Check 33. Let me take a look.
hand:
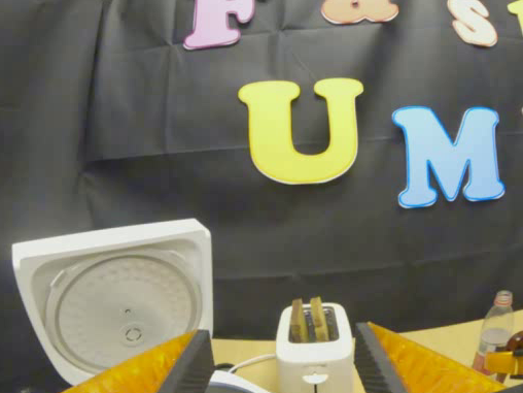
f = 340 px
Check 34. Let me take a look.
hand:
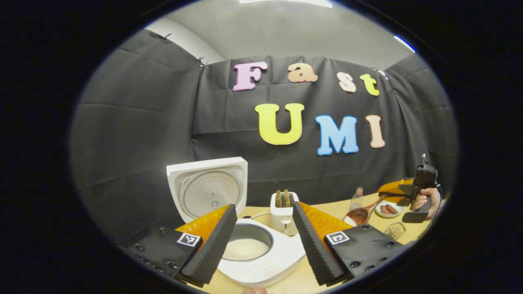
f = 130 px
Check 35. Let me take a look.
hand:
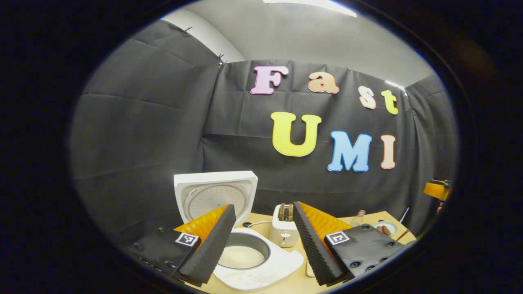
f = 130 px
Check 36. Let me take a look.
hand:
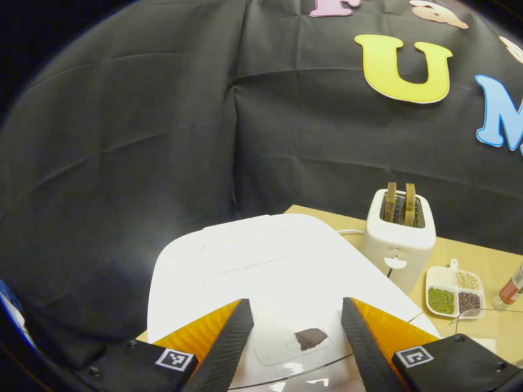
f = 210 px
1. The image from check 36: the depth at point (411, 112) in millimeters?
409
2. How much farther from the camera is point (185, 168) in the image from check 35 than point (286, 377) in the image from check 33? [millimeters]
314
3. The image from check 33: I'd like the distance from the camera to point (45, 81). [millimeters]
789
